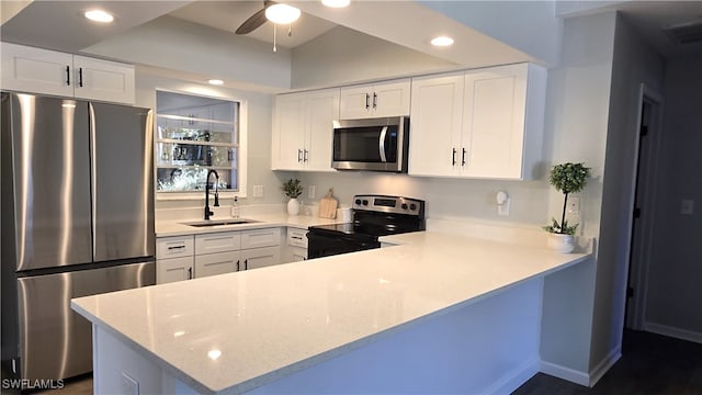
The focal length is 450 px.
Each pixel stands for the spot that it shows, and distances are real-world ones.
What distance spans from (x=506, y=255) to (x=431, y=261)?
21.8 inches

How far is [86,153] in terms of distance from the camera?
271 centimetres

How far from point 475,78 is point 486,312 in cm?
150

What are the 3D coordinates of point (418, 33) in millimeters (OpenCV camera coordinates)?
(324, -788, 2162)

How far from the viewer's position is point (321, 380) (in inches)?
64.9

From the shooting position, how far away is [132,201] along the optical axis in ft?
9.56

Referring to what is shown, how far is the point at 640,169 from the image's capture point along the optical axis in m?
3.83

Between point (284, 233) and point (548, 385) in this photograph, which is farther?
point (284, 233)

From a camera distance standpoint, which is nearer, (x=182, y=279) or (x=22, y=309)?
(x=22, y=309)

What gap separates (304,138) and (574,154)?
2.30 meters

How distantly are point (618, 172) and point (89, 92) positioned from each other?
3524mm

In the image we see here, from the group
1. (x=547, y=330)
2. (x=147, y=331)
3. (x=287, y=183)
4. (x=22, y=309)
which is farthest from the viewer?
(x=287, y=183)

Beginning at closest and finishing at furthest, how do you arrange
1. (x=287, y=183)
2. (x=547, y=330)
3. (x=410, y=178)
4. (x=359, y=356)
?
1. (x=359, y=356)
2. (x=547, y=330)
3. (x=410, y=178)
4. (x=287, y=183)

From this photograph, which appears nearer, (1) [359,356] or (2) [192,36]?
(1) [359,356]

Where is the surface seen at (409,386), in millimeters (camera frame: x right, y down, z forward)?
(266, 857, 2039)

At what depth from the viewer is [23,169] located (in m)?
2.49

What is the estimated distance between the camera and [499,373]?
2.67 m

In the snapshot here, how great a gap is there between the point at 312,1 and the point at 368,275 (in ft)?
3.82

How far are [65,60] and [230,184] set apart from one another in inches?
70.8

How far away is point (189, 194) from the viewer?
398 centimetres

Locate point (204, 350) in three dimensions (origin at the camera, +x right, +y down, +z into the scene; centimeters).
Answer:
(-38, 40, 117)

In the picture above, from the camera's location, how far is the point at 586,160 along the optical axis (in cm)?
283

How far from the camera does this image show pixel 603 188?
110 inches
